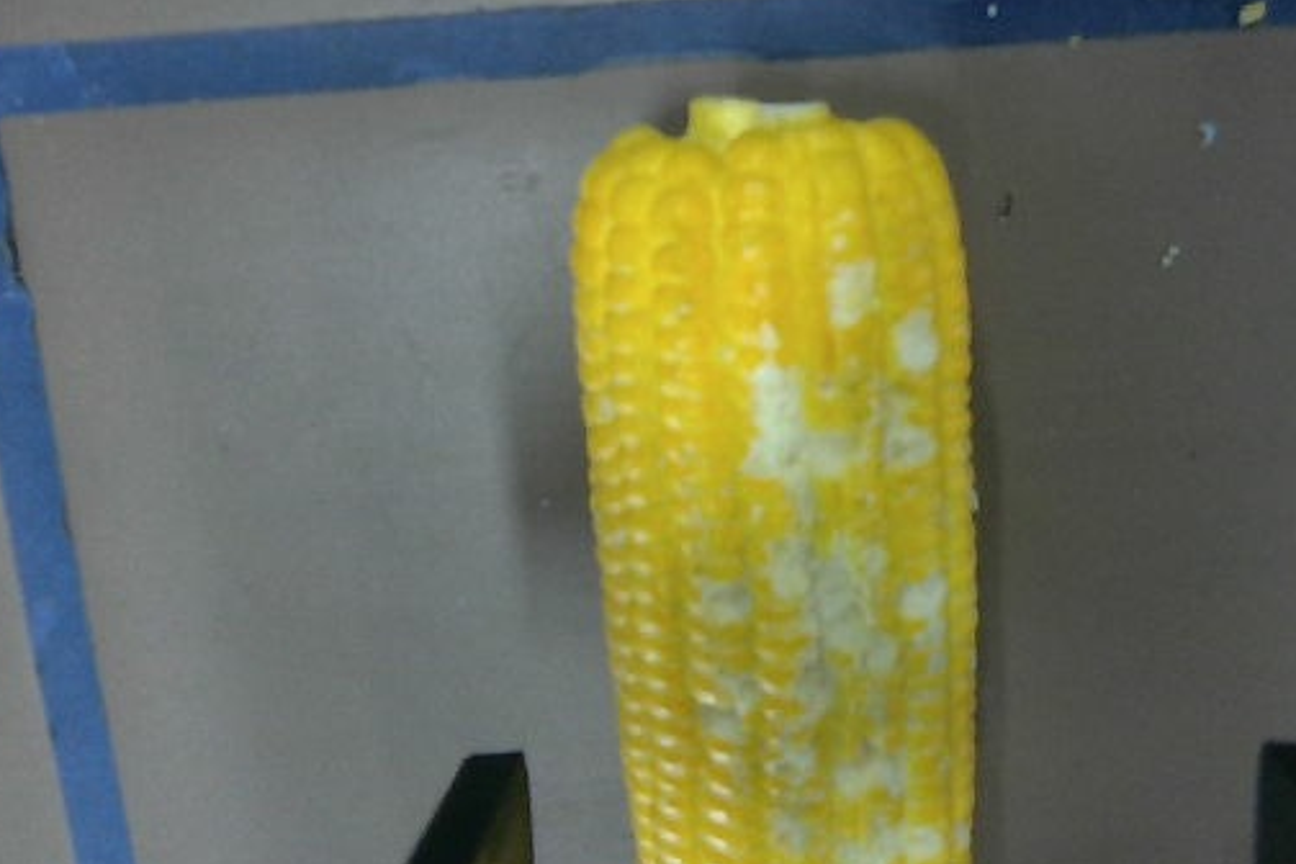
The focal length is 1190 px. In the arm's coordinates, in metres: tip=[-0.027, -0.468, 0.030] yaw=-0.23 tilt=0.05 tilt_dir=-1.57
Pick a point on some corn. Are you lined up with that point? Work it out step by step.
Corn: at (770, 281)
Spot straight below the gripper: (883, 776)
Gap right in the picture ≈ -0.014 m
Gap up in the picture ≈ 0.069 m
Picture right, in the arm's axes = (cos(yaw), sin(yaw)) = (cos(-0.23), sin(-0.23)) = (0.974, -0.228)
Picture up, in the arm's axes = (-sin(yaw), cos(yaw)) = (0.228, 0.974)
Move = gap right × picture right + gap up × picture up = -0.014 × (0.974, -0.228) + 0.069 × (0.228, 0.974) = (0.002, 0.070) m
Goal = tip + move = (-0.027, -0.468) + (0.002, 0.070) = (-0.025, -0.398) m
Distance to move = √(0.002² + 0.070²) = 0.070 m
Lined up (within 0.02 m)? 0.070 ≥ 0.02, so no
